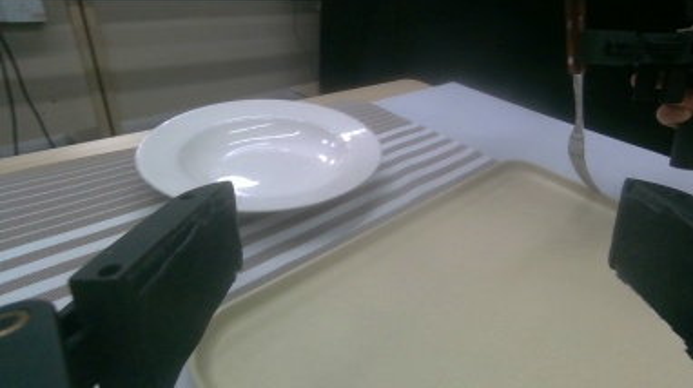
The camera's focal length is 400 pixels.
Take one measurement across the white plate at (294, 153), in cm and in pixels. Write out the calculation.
Physical size: about 20.6 cm
Edge pixels: (136, 155), (380, 155)
Size in the image = 380 - 136 = 244 px
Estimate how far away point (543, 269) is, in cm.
30.7
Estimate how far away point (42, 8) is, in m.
1.101
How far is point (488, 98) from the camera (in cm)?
66.2
